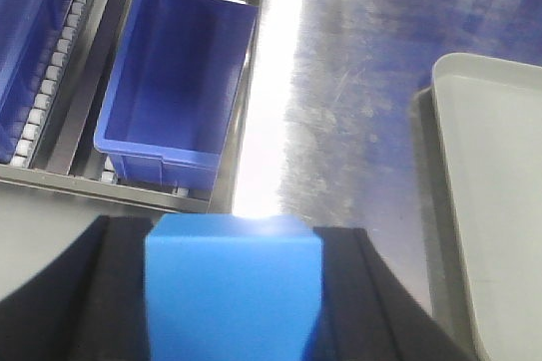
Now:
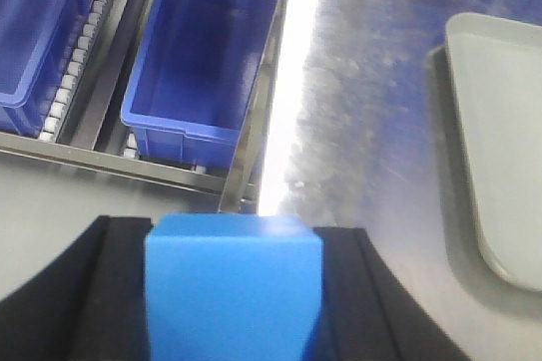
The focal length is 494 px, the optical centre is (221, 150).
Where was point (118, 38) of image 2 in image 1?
[93, 54]
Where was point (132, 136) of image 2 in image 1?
[108, 159]
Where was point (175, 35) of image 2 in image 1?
[153, 49]
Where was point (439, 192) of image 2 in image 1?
[428, 271]
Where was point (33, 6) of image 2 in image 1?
[3, 21]
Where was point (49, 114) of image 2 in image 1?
[21, 136]
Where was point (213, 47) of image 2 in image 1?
[193, 61]
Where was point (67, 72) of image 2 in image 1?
[40, 91]
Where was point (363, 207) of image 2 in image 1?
hidden
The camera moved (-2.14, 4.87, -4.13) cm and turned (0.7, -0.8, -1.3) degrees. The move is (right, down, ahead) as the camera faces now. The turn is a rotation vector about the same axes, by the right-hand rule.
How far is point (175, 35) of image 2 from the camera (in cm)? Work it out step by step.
Match in image 1: (153, 49)
Lens distortion: small
Corrected for the turn = (153, 49) rotated by (-0.7, 0.8, 1.3) degrees = (162, 54)
Shift in y = 54 - 35 = 19 px
Pixels from centre = 54 - 150 = -96 px
Depth = (focal length × move down - pixels from centre × move ahead) / shift = (494 × 4.87 - (-96) × (-4.13)) / 19 = (2405.78 - 396.48) / 19 = 2009.3 / 19 = 105.8 cm
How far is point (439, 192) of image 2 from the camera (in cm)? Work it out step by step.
Match in image 1: (428, 271)
Lens distortion: small
Corrected for the turn = (428, 271) rotated by (-0.7, 0.8, 1.3) degrees = (434, 283)
Shift in y = 283 - 192 = 91 px
Pixels from centre = 283 - 150 = 133 px
Depth = (focal length × move down - pixels from centre × move ahead) / shift = (494 × 4.87 - 133 × (-4.13)) / 91 = (2405.78 - (-549.29)) / 91 = 2955.07 / 91 = 32.5 cm
